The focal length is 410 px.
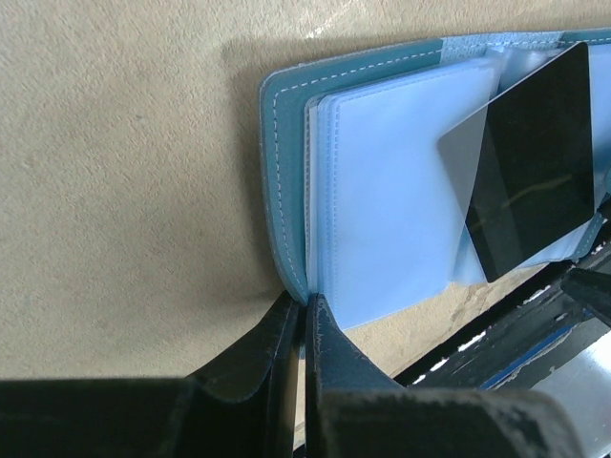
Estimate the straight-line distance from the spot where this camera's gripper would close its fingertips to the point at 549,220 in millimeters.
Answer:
102

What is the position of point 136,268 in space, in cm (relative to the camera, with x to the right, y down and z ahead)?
(-5.0, 1.2, 12.3)

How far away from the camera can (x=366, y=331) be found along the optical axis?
18.6cm

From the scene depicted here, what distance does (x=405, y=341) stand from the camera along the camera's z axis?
205 mm

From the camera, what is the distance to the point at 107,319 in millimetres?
129

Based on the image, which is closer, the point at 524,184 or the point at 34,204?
the point at 34,204

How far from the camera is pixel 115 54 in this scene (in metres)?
0.091

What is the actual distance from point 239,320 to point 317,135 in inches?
3.07

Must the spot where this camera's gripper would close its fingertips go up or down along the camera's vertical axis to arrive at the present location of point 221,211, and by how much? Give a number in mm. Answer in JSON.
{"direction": "up", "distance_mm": 31}

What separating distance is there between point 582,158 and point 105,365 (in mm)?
181

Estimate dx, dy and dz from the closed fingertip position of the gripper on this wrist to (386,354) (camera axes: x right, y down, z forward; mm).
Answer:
(41, 38, 57)

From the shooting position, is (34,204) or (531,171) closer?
(34,204)

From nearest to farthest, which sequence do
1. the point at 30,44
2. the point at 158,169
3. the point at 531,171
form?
1. the point at 30,44
2. the point at 158,169
3. the point at 531,171

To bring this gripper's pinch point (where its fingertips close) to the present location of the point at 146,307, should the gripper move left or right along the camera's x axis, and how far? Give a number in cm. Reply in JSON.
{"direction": "left", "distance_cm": 5.0}

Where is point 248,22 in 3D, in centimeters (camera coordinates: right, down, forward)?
(-1.3, -4.8, 9.7)

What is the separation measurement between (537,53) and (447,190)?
0.156 feet

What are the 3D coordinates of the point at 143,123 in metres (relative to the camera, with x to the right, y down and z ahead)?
(-0.039, -0.025, 0.101)

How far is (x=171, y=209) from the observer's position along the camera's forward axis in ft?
0.382

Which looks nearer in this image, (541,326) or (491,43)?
(491,43)

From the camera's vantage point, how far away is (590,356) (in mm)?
308

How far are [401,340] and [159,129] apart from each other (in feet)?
0.501

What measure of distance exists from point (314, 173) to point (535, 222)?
0.322 feet

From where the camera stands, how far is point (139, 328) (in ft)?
0.446

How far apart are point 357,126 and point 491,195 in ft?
0.205

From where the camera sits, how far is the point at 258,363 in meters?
0.082

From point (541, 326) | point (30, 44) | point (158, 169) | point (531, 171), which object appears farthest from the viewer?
point (541, 326)

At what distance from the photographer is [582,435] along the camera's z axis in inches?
17.81
